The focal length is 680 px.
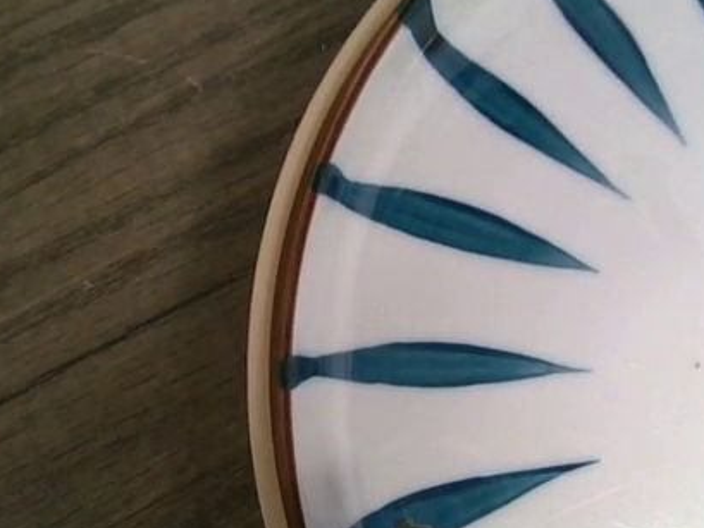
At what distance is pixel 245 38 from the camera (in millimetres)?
144

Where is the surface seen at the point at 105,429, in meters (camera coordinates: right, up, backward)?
(-0.048, -0.032, -0.127)

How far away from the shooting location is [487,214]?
0.391ft

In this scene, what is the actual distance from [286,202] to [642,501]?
78mm

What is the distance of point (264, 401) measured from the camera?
0.333 feet

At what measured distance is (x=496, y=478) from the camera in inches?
4.36

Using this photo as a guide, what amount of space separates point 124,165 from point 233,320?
39mm

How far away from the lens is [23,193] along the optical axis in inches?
5.20

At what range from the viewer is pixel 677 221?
12.5cm

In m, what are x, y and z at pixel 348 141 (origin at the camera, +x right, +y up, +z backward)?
(-0.001, 0.019, -0.110)

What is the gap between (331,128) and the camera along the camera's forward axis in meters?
0.109

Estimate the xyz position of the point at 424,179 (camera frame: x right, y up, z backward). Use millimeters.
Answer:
(12, 14, -117)

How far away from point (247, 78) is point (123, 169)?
0.105 ft

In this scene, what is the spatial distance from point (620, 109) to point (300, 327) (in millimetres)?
71

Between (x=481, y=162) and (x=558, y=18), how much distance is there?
3.0 cm

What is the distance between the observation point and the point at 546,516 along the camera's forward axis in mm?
111

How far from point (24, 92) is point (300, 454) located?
0.094 m

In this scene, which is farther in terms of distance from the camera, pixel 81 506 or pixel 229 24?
pixel 229 24

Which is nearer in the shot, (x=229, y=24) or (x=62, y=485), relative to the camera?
(x=62, y=485)

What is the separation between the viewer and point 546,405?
4.53 inches
